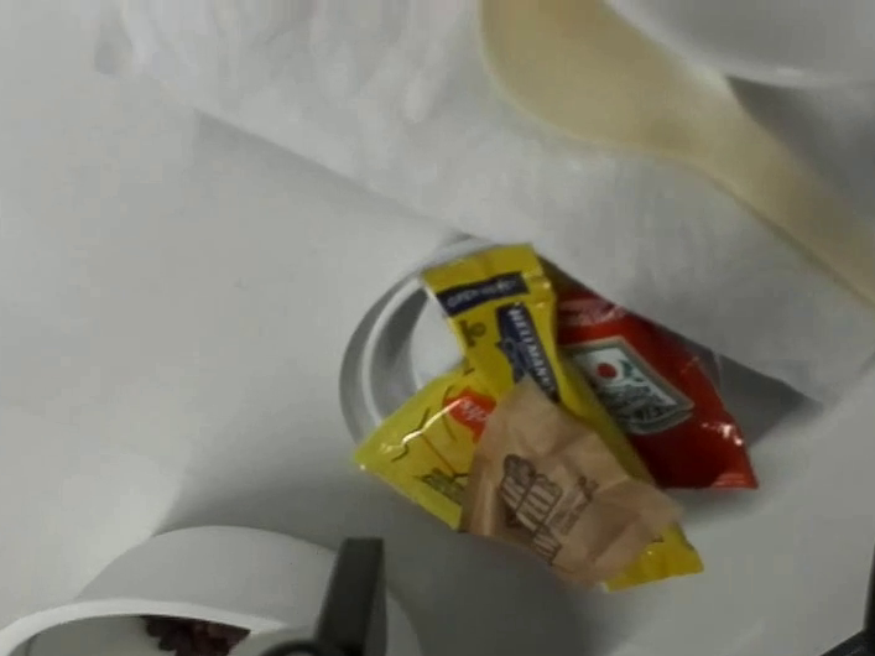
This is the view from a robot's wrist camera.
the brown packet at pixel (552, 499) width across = 4.8 centimeters
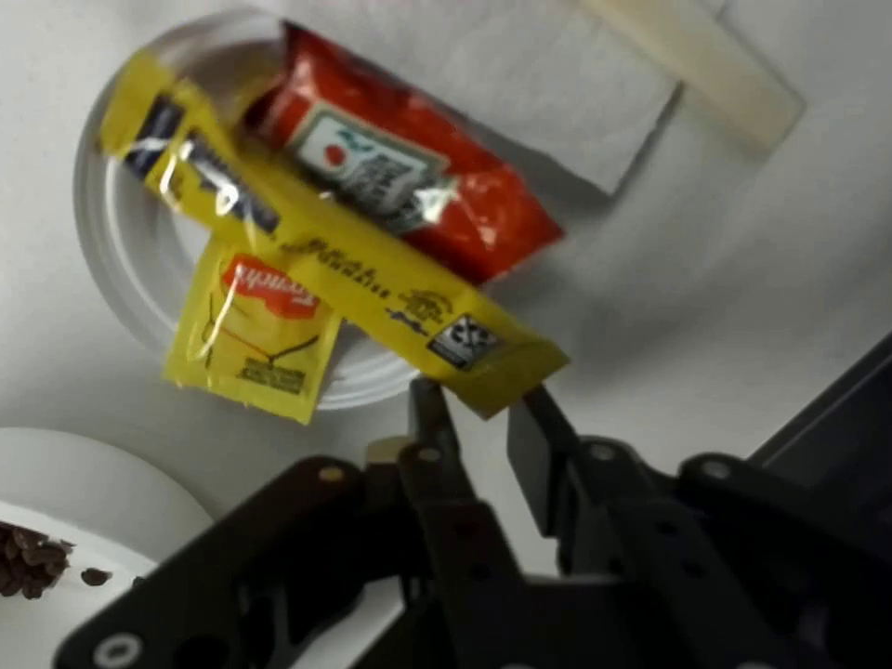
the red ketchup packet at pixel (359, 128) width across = 2.5 centimeters
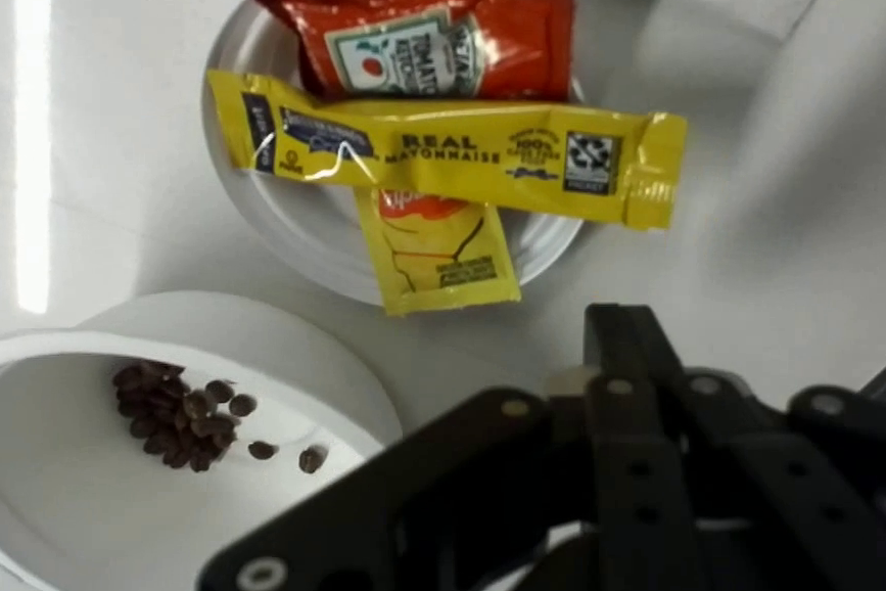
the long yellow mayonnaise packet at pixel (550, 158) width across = 2.1 centimeters
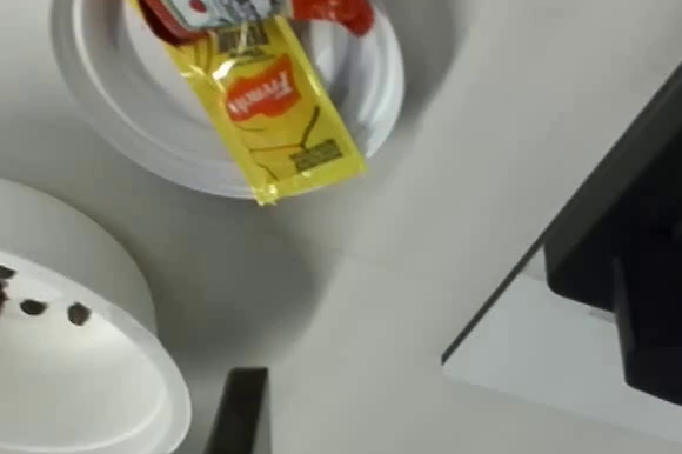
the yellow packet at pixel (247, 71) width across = 3.2 centimeters
